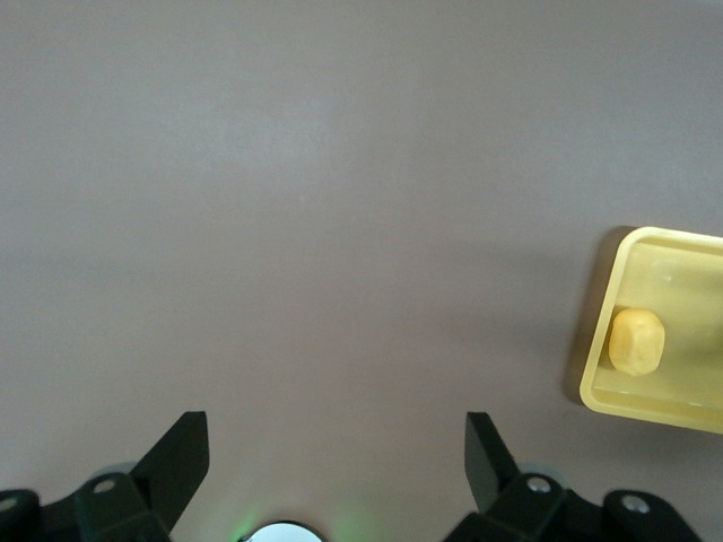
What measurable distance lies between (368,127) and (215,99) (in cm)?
20.9

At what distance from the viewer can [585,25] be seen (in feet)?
1.75

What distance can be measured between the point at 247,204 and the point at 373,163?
18.2 cm

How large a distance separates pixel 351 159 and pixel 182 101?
241 mm

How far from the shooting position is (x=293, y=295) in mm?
626

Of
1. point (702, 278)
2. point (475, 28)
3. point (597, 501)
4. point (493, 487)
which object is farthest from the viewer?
point (597, 501)

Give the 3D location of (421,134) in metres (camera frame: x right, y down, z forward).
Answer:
(0.074, -0.184, 0.571)

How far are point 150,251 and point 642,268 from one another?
0.69m

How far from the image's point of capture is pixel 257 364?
651mm

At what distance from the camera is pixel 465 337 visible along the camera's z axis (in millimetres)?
621

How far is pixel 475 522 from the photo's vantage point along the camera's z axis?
0.09 m

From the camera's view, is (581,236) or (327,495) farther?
(327,495)

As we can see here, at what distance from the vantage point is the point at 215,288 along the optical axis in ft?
2.08

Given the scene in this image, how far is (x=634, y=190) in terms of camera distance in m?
0.57

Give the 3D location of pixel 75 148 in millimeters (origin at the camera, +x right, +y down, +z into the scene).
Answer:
(-407, -179, 610)

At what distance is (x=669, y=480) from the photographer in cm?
63.5

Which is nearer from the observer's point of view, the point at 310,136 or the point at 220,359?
the point at 310,136
